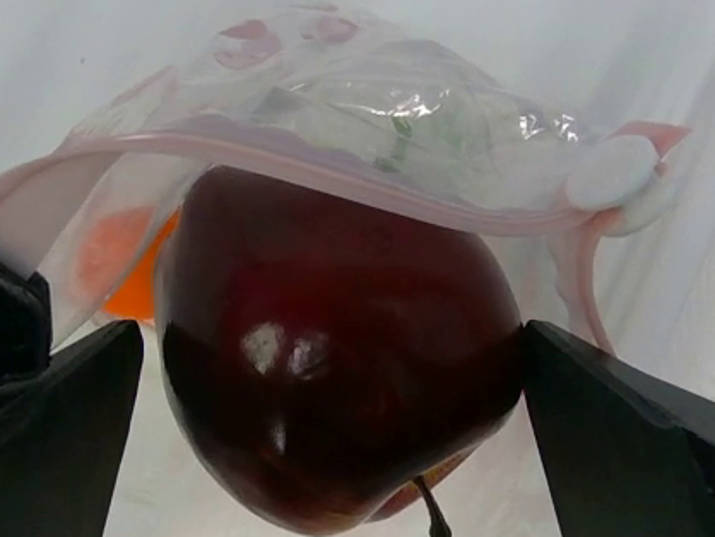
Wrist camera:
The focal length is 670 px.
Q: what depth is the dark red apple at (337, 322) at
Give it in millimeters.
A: 116 mm
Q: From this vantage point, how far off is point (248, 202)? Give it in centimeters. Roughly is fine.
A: 13 cm
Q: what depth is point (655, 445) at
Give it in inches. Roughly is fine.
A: 4 in
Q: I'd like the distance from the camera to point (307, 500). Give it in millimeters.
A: 122 mm
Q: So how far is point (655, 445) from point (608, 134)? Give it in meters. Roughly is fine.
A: 0.31 m
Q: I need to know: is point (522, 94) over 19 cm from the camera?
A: yes
